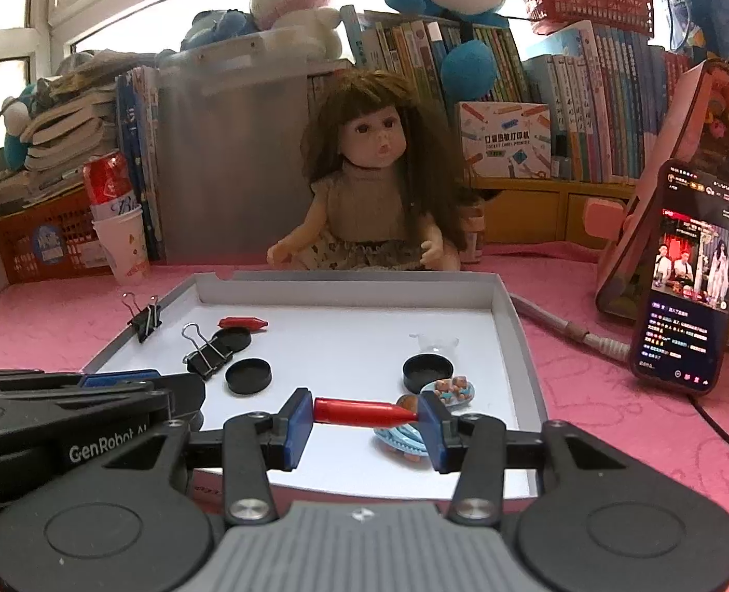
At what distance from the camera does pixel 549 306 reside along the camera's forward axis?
1.109ft

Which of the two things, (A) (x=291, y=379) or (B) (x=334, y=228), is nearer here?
(A) (x=291, y=379)

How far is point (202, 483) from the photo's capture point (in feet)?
0.508

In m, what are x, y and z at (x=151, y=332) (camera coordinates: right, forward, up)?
(-0.189, 0.307, -0.032)

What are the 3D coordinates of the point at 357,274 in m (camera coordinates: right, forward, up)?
(-0.006, 0.350, 0.019)

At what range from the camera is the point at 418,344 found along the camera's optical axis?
0.973 ft

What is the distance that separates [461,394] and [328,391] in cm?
8.8

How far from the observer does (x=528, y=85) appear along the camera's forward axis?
1.459 feet

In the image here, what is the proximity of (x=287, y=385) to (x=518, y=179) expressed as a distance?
1.202 feet

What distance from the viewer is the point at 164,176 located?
0.482 m

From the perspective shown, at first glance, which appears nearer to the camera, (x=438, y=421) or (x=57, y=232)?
(x=438, y=421)

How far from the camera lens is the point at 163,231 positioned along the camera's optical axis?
19.52 inches

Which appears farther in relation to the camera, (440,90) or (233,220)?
(233,220)

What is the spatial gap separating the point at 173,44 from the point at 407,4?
37.7 centimetres

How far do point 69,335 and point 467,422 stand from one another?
43.8cm

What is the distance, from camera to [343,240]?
429mm

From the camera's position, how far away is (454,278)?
335 mm
